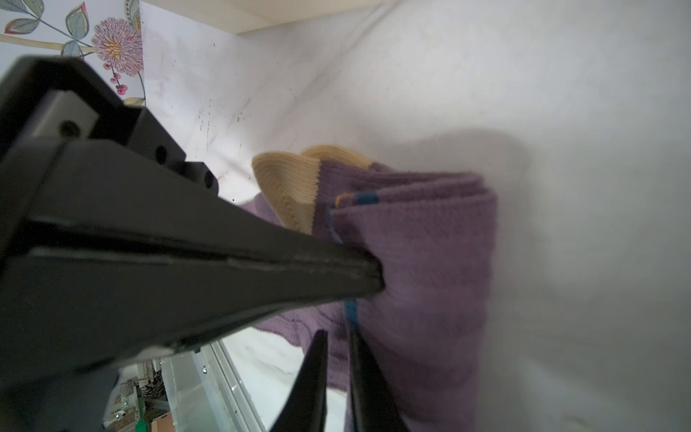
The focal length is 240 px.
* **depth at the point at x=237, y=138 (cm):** 18
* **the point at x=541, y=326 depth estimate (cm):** 6
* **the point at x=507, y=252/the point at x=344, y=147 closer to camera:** point at x=507, y=252
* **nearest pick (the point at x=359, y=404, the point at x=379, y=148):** point at x=359, y=404
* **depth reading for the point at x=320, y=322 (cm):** 10
